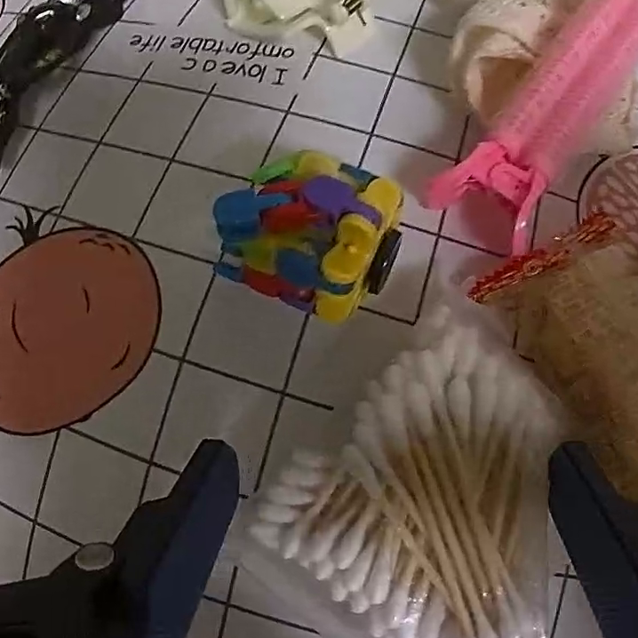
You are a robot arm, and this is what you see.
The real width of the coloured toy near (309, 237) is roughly 4.5 cm.
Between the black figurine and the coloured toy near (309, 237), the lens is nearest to the coloured toy.
